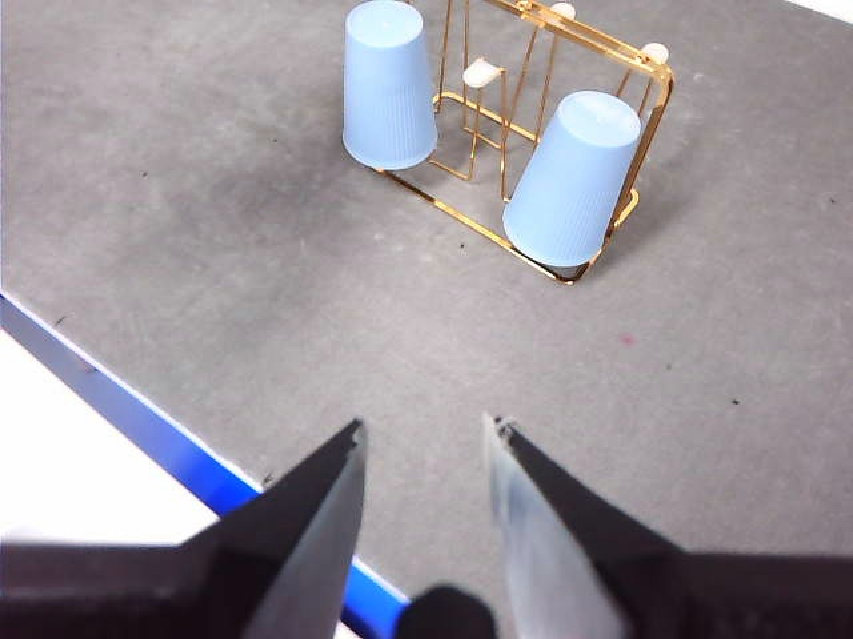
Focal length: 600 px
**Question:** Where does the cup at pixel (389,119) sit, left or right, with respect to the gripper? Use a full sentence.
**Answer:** With respect to the fingers, the cup at pixel (389,119) is located on the left.

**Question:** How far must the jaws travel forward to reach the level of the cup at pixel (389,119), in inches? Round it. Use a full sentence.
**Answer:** In the gripper's forward direction, the gap from the tips to the cup at pixel (389,119) measures 15 inches.

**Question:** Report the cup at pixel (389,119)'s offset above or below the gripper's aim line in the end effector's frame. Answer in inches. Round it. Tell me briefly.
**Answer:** Go 2 inches up.

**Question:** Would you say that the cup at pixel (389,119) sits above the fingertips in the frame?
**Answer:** Yes.

